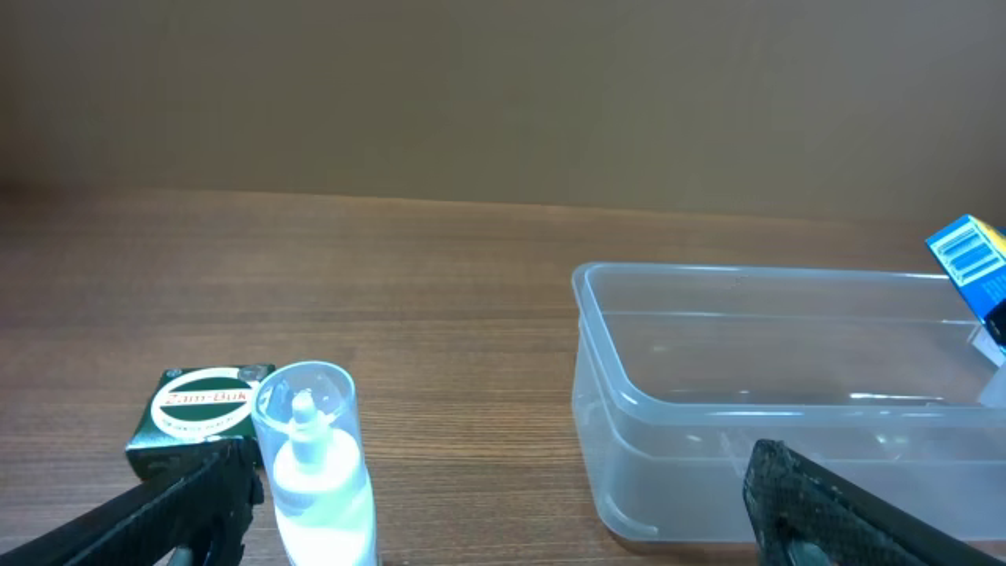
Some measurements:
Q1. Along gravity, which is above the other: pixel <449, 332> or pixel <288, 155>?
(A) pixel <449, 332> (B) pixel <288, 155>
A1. (B) pixel <288, 155>

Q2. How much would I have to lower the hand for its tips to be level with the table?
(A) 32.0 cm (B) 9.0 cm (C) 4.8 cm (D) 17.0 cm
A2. (D) 17.0 cm

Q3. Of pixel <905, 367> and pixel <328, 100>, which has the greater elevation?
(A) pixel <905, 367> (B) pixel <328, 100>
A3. (B) pixel <328, 100>

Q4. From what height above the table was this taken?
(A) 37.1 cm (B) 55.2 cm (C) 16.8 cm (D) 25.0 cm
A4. (D) 25.0 cm

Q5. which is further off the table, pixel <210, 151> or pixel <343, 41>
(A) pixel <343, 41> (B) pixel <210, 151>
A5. (A) pixel <343, 41>

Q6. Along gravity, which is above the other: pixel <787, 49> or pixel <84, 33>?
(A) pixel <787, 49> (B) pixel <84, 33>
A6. (A) pixel <787, 49>

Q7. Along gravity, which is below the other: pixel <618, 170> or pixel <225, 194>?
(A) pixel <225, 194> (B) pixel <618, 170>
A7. (A) pixel <225, 194>

